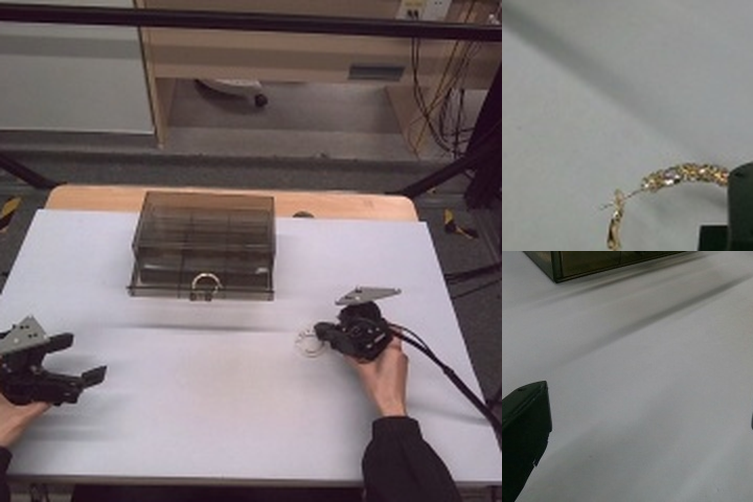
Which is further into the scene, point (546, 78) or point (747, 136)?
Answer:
Point (546, 78)
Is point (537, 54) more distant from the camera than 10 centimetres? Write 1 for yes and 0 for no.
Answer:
1
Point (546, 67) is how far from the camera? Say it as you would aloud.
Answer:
Seventeen centimetres
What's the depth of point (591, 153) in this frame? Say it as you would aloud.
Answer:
Fifteen centimetres
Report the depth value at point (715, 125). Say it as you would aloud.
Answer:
Fourteen centimetres
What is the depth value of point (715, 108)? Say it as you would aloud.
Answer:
Fourteen centimetres
